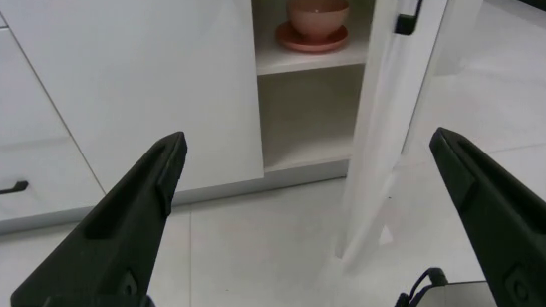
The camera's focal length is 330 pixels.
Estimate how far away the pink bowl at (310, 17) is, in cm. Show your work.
Actual span ≈ 12.6 cm
Edge pixels: (288, 17), (346, 17)
Span in the image = 346 - 288 = 58 px
Distance = focal length × actual span / span in the image = 330 × 12.6 / 58 = 71.7 cm
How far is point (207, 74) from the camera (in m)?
0.620
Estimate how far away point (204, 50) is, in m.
0.591
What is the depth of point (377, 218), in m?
0.857
